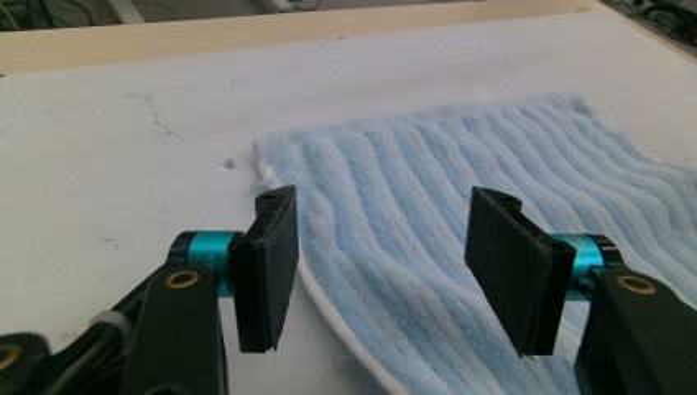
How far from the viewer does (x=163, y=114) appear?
0.182 m

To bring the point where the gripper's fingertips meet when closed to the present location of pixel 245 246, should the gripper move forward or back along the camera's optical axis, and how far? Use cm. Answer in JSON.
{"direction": "back", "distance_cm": 4.2}

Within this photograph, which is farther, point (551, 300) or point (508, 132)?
point (508, 132)

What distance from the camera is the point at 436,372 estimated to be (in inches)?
5.18

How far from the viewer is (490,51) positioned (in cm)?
30.7

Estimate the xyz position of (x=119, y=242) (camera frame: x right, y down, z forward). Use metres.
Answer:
(-0.089, 0.017, 0.137)

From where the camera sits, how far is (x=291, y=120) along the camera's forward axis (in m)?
0.200

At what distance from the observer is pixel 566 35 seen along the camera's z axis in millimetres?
369

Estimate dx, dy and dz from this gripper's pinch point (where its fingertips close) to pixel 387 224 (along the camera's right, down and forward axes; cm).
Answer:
(0.9, 0.5, 5.5)

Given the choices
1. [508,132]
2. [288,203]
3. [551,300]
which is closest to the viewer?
[551,300]

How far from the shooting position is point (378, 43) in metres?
0.275

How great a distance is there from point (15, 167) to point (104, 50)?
0.316ft

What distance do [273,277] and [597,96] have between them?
33.3cm

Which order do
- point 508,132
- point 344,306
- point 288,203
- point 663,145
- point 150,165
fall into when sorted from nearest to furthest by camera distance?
point 288,203 → point 344,306 → point 150,165 → point 508,132 → point 663,145

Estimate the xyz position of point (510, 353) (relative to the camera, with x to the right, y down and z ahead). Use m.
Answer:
(0.065, 0.062, 0.142)

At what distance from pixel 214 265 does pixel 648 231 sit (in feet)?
0.789

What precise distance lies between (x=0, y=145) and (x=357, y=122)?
0.545 feet

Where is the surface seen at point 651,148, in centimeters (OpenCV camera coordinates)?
(22.7, -3.6, 26.5)

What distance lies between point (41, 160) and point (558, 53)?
39.7 cm

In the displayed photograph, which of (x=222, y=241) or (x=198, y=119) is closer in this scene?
(x=222, y=241)

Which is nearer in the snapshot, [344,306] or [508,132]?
[344,306]

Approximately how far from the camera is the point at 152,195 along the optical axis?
15.3 centimetres

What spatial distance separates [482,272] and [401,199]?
88 millimetres

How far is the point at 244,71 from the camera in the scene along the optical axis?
0.219m

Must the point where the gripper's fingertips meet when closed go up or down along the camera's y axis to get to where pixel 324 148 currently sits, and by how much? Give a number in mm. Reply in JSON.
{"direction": "up", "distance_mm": 33}

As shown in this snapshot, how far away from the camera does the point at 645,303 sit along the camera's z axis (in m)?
0.060

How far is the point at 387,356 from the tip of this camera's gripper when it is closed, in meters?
0.054
